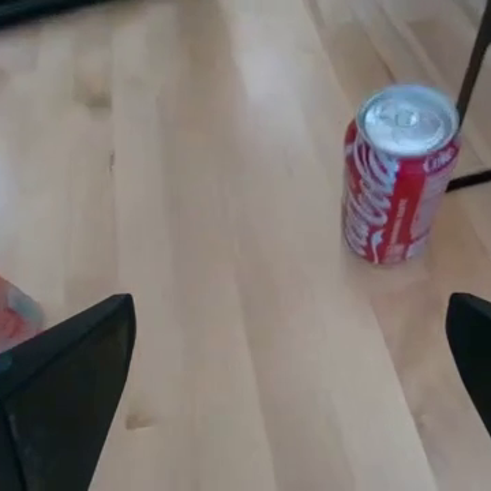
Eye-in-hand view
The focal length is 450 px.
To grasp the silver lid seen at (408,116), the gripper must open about 5 cm.
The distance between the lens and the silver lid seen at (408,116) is 25 cm.
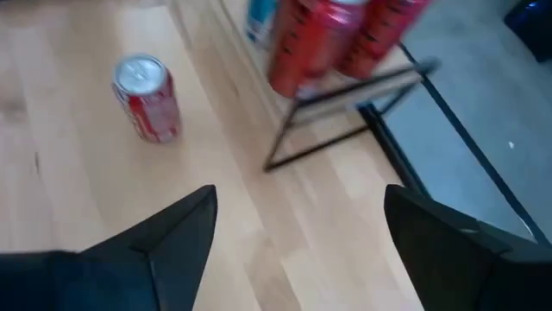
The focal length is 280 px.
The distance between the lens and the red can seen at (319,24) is 21 cm.
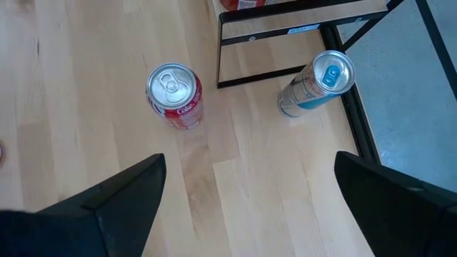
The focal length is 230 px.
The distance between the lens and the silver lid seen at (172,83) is 26 cm.
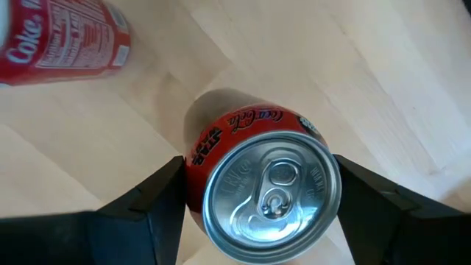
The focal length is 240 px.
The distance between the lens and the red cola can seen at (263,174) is 9 cm.
